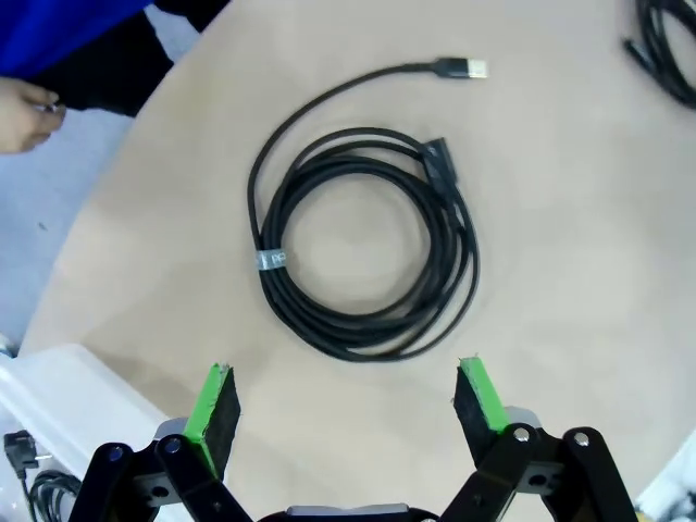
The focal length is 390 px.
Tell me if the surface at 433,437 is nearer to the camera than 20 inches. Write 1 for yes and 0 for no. 1
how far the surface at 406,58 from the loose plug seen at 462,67 1.5 inches
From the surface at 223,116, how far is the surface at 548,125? 8.9 inches
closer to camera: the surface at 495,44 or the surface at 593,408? The surface at 495,44
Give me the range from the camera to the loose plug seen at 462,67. 9.1 inches
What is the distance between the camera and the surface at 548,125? 9.5 inches
